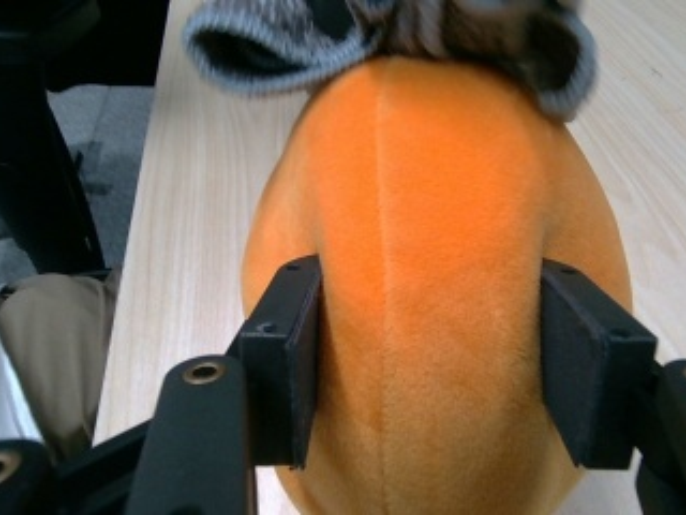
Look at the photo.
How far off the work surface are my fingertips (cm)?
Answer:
8.2 cm
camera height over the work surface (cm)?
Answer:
17.4 cm
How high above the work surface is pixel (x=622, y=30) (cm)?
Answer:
0.0 cm
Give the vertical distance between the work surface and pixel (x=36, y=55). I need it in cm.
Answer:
3.6 cm
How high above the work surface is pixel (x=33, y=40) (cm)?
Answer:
4.4 cm
